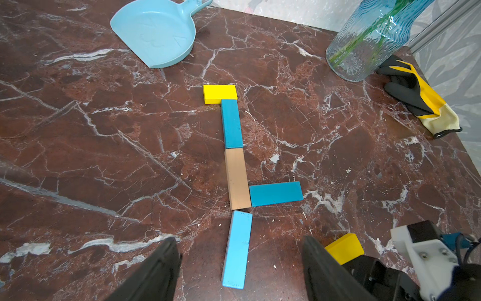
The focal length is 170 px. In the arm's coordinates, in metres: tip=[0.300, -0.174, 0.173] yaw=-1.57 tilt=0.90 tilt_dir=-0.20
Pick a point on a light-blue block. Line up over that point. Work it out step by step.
Light-blue block: at (241, 223)
Where the gripper would land: (210, 234)
Gap right in the picture ≈ 0.041 m
Gap up in the picture ≈ 0.014 m
Picture right, in the arm's axes = (cos(yaw), sin(yaw)) = (cos(-1.57), sin(-1.57)) = (0.001, -1.000)
Picture up, in the arm's axes = (-sin(yaw), cos(yaw)) = (1.000, 0.001)
Move = gap right * picture right + gap up * picture up = 0.041 * (0.001, -1.000) + 0.014 * (1.000, 0.001) = (0.014, -0.041) m
New position = tip + move = (0.300, -0.174) + (0.014, -0.041) = (0.314, -0.215) m
Distance to move = sqrt(0.014^2 + (-0.041)^2) = 0.043 m
Lined up before the move (within 0.02 m)? 0.043 >= 0.02, so no
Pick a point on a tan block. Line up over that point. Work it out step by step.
Tan block: at (239, 196)
Where the gripper would land: (210, 234)
Gap right in the picture ≈ 0.038 m
Gap up in the picture ≈ 0.049 m
Picture right, in the arm's axes = (cos(yaw), sin(yaw)) = (cos(-1.57), sin(-1.57)) = (0.001, -1.000)
Picture up, in the arm's axes = (-sin(yaw), cos(yaw)) = (1.000, 0.001)
Move = gap right * picture right + gap up * picture up = 0.038 * (0.001, -1.000) + 0.049 * (1.000, 0.001) = (0.049, -0.038) m
New position = tip + move = (0.300, -0.174) + (0.049, -0.038) = (0.349, -0.212) m
Distance to move = sqrt(0.049^2 + (-0.038)^2) = 0.062 m
Lined up before the move (within 0.02 m)? 0.062 >= 0.02, so no
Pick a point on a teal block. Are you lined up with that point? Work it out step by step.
Teal block: at (231, 119)
Where the gripper would land: (210, 234)
Gap right in the picture ≈ 0.023 m
Gap up in the picture ≈ 0.172 m
Picture right, in the arm's axes = (cos(yaw), sin(yaw)) = (cos(-1.57), sin(-1.57)) = (0.001, -1.000)
Picture up, in the arm's axes = (-sin(yaw), cos(yaw)) = (1.000, 0.001)
Move = gap right * picture right + gap up * picture up = 0.023 * (0.001, -1.000) + 0.172 * (1.000, 0.001) = (0.172, -0.023) m
New position = tip + move = (0.300, -0.174) + (0.172, -0.023) = (0.472, -0.197) m
Distance to move = sqrt(0.172^2 + (-0.023)^2) = 0.174 m
Lined up (within 0.02 m)? 0.174 >= 0.02, so no
